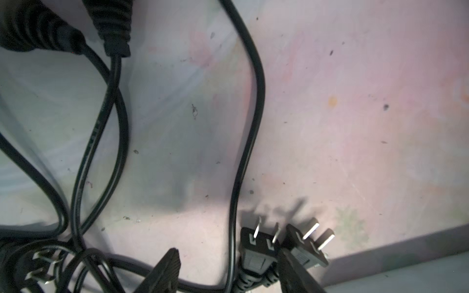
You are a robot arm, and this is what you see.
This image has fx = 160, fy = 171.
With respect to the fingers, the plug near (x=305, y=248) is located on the right.
